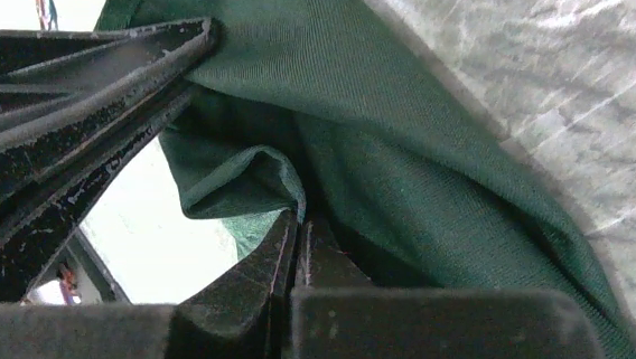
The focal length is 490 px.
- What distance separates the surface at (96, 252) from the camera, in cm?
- It's 38.5 cm away.
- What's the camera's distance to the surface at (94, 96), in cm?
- Somewhere near 11.1 cm.
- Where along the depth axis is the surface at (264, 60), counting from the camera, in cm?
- I'd say 11.9 cm.
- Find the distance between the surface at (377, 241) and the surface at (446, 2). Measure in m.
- Estimated: 0.058 m.
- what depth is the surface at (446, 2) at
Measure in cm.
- It's about 10.0 cm away.
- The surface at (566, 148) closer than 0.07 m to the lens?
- no
